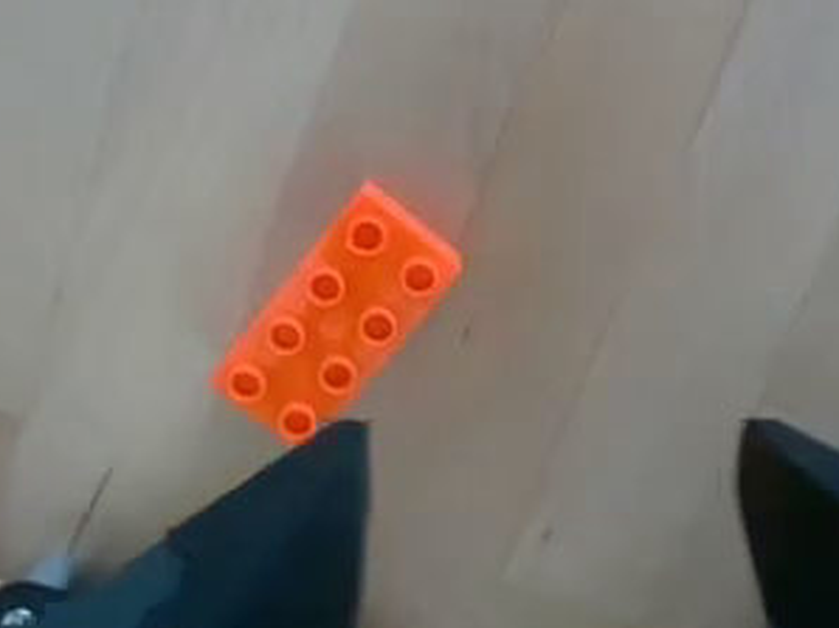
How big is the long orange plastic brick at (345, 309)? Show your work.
True size ≈ 6.6 cm
Edge pixels: (256, 420), (417, 221)
Apparent size = √((417 − 256)² + (420 − 221)²) = 256 px
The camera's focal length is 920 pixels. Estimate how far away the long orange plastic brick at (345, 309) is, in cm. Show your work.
Distance = focal length × true size / apparent size = 920 × 6.6 / 256 = 23.7 cm
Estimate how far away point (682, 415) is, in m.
0.264
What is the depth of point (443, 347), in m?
0.253
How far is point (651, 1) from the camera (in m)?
0.232
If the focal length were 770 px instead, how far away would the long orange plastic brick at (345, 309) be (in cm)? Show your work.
Distance = focal length × true size / apparent size = 770 × 6.6 / 256 = 19.9 cm
